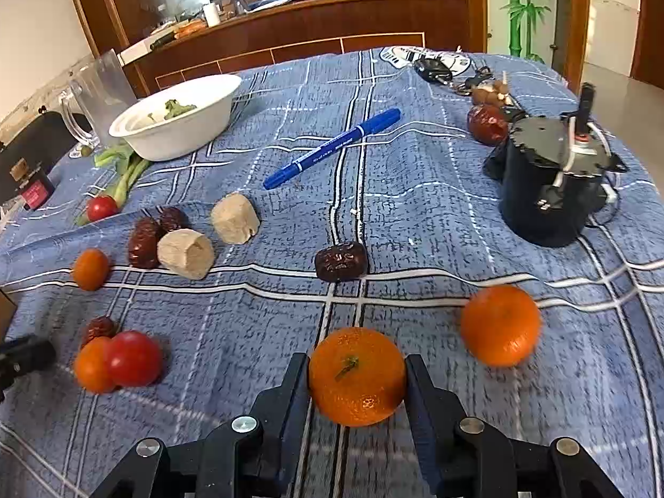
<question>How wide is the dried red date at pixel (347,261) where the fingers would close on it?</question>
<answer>Roughly 1.8 centimetres.</answer>
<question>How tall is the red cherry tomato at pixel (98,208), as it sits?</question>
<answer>Roughly 2.5 centimetres.</answer>
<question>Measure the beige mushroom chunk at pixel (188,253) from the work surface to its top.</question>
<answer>Roughly 2.2 centimetres.</answer>
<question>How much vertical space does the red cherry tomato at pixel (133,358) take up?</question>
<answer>Roughly 2.7 centimetres.</answer>
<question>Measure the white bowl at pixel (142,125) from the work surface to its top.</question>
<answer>Roughly 5.7 centimetres.</answer>
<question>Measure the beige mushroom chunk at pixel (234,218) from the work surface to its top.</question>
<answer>Roughly 1.8 centimetres.</answer>
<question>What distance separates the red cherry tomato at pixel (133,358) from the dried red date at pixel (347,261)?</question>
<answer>Roughly 11.7 centimetres.</answer>
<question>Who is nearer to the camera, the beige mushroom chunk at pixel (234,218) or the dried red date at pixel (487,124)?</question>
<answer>The beige mushroom chunk.</answer>
